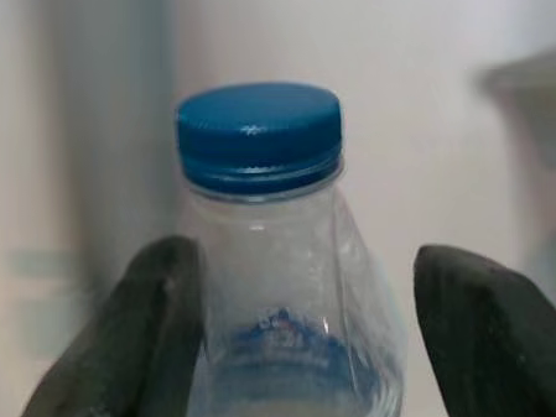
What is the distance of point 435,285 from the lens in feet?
0.281

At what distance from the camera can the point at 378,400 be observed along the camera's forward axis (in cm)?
11.7

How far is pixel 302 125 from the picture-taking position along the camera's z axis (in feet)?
0.273

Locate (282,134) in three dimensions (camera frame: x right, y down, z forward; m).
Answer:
(0.001, -0.012, 0.082)

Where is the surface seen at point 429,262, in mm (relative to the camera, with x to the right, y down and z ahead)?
(26, 10, 89)

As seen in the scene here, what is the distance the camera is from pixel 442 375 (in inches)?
3.40

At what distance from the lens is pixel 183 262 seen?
80mm

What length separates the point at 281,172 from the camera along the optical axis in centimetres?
8.5

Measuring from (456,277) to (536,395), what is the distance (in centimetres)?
2.3

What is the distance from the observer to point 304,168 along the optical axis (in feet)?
0.284

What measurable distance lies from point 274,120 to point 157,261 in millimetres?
29

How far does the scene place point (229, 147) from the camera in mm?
81

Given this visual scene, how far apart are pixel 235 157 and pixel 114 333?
0.110 feet
